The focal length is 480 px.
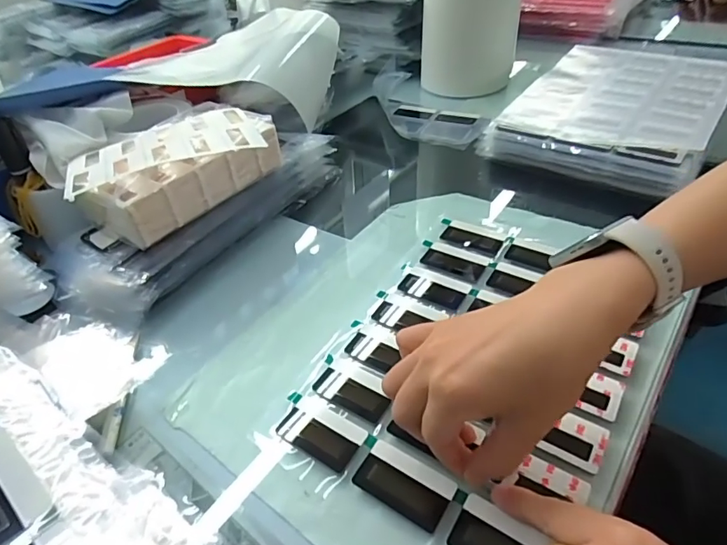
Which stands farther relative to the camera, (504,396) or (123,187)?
(123,187)

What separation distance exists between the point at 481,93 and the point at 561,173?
0.859ft

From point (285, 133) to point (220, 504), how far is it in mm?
424

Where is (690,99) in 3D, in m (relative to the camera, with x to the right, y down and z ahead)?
(0.374, -0.200, 0.603)

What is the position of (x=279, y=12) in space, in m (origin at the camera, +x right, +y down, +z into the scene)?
(-0.138, -0.423, 0.773)

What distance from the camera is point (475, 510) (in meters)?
0.281

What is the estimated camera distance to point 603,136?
535 mm

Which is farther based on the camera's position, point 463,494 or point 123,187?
point 123,187

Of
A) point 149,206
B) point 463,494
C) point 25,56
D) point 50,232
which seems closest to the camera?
point 463,494

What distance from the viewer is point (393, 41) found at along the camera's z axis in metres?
0.766

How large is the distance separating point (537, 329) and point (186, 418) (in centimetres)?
24.4

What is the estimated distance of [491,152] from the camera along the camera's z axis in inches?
22.67

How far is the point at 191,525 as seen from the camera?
277mm

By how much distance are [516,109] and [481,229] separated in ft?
0.644

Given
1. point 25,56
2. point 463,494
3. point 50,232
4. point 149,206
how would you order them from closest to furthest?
point 463,494 < point 149,206 < point 50,232 < point 25,56

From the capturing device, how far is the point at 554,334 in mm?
247

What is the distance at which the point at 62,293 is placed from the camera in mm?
399

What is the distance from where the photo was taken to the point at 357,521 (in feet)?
0.925

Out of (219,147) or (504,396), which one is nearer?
(504,396)

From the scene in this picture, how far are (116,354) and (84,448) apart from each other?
0.234ft

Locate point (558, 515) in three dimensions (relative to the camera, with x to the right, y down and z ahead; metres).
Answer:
(0.092, 0.117, 0.243)

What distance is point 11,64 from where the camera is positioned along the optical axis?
91.7cm

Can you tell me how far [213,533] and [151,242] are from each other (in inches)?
9.43
